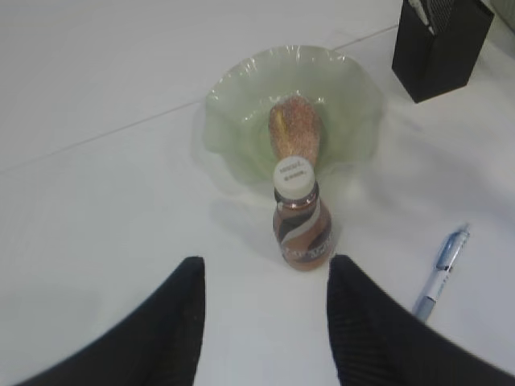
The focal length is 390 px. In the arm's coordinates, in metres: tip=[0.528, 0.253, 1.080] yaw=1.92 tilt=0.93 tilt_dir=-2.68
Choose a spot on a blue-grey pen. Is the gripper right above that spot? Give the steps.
Blue-grey pen: pixel (455, 243)
Spot straight below the gripper: (307, 381)
Error right in the image ≈ 0.160 m
Error up in the image ≈ 0.127 m
Image right, in the arm's axes = (cos(yaw), sin(yaw)) = (cos(1.92), sin(1.92)) = (-0.342, 0.940)
Image up, in the arm's axes = (-sin(yaw), cos(yaw)) = (-0.940, -0.342)
Move = error right × image right + error up × image up = 0.160 × (-0.342, 0.940) + 0.127 × (-0.940, -0.342) = (-0.174, 0.107) m
Target = tip + move = (0.528, 0.253) + (-0.174, 0.107) = (0.354, 0.360) m
Length of the move = √((-0.174)² + 0.107²) = 0.204 m
Lined up (within 0.02 m)? 0.204 ≥ 0.02, so no
